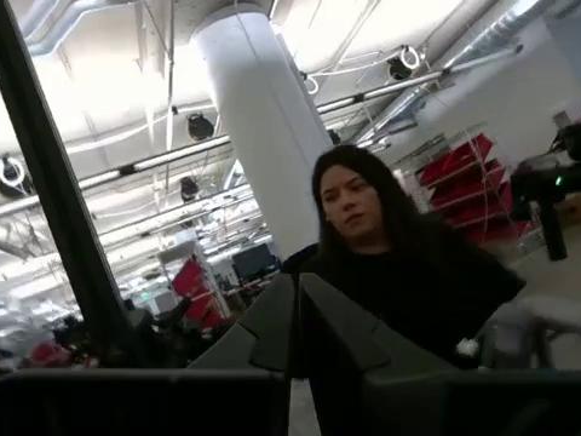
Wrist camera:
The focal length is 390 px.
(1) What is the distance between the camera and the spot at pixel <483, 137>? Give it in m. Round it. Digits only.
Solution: 4.69
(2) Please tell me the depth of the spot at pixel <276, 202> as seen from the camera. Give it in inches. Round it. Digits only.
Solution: 106
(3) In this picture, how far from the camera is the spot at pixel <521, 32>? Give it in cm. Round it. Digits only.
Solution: 458
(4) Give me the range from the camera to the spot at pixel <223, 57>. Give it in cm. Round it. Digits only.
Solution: 276
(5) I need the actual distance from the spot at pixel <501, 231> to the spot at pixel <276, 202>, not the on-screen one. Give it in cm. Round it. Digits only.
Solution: 320
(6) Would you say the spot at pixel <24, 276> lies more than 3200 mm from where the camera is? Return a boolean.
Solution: true
